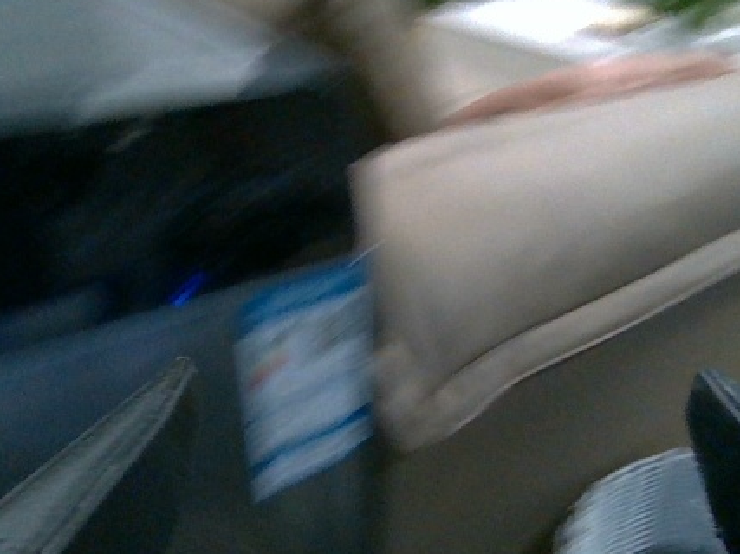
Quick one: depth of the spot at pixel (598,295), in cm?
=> 57 cm.
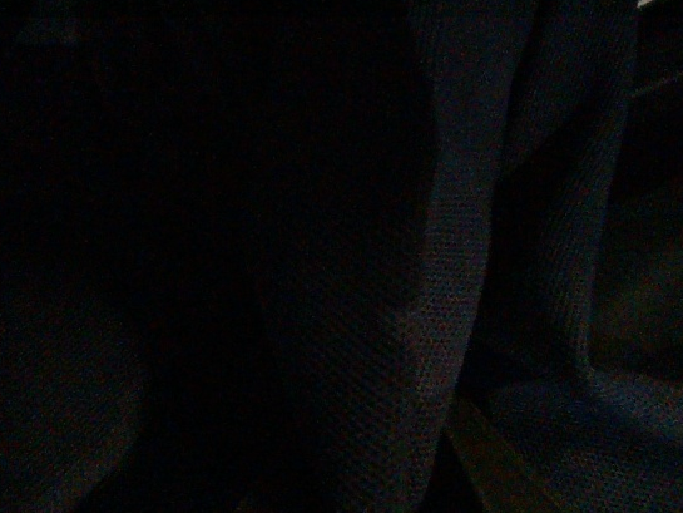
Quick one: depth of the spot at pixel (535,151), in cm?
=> 8 cm.
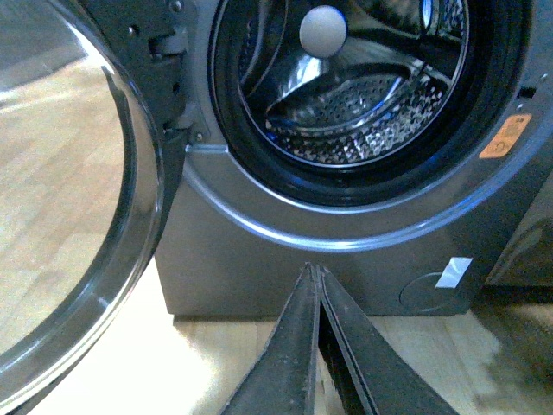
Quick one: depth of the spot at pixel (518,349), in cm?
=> 65 cm.
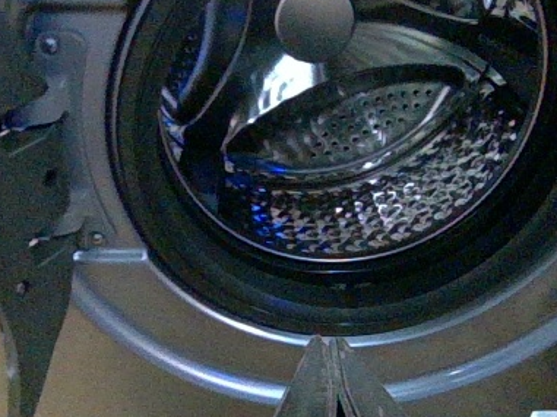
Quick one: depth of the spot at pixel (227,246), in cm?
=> 52 cm.
